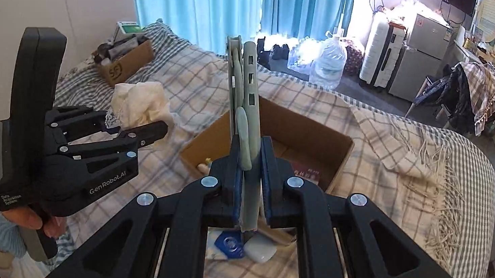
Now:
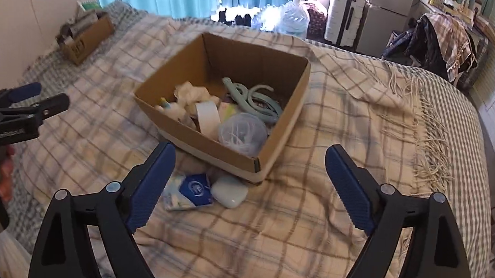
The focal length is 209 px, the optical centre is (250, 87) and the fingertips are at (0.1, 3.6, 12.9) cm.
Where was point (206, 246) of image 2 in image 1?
out of view
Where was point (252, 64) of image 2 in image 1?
[297, 132]
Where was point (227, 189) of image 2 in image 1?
[258, 247]
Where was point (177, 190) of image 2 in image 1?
[213, 243]
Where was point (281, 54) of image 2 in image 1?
[329, 131]
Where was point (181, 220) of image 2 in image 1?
[213, 269]
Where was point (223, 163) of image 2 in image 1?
[257, 227]
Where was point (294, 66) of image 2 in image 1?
[340, 145]
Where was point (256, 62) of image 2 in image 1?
[302, 131]
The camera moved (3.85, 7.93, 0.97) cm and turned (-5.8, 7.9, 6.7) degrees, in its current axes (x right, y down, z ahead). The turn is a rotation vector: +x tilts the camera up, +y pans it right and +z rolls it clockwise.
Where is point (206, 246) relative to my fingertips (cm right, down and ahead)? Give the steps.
Match in image 1: out of view, so can't triangulate
Estimated depth ≈ 20.2 cm
Right of the camera ≈ -5.6 cm
Down from the camera ≈ 20.0 cm
Offset = (right, down, depth) − fingertips = (-5.6, 20.0, 20.2) − (0.1, 3.6, 12.9) = (-5.7, 16.4, 7.3) cm
Would the fingertips close on that exact spot? no
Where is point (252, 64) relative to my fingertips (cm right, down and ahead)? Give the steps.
Match in image 1: (297, 132)
Lens distortion: small
Without the rotation = (297, 132) rotated by (5.8, -7.9, -6.7) degrees = (271, 106)
Shift in y = 106 − 64 = 42 px
Pixels from centre = 106 − 87 = 19 px
Depth = (focal length × move down − pixels from centre × move ahead) / shift = (209 × 7.93 − 19 × 0.97) / 42 = (1657.37 − 18.43) / 42 = 1638.94 / 42 = 39.0 cm
Right of the camera = (x − centre x) × depth / focal length = (252 − 250) × 39.0 / 209 = 0.4 cm
Down from the camera = (y − centre y) × depth / focal length = (64 − 87) × 39.0 / 209 = -4.3 cm
Offset = (right, down, depth) − fingertips = (0.4, -4.3, 39.0) − (0.1, 3.6, 12.9) = (0.3, -7.9, 26.1) cm
Would the fingertips close on that exact spot? no
